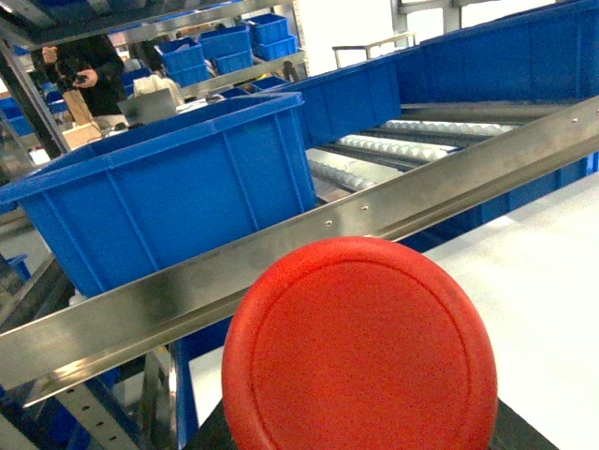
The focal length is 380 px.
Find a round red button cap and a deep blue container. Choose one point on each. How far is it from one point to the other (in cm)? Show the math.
Round red button cap: at (360, 348), depth ≈ 7.0 cm
Deep blue container: at (179, 197), depth ≈ 46.0 cm
Offset across the image ≈ 17.9 cm
Depth offset = 46.0 - 7.0 = 39.0 cm
Total distance = √(offset across the image² + depth offset²) = √(17.9² + 39.0²) = 42.9 cm
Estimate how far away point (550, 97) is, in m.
0.733
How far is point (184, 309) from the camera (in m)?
0.491
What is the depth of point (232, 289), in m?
0.504
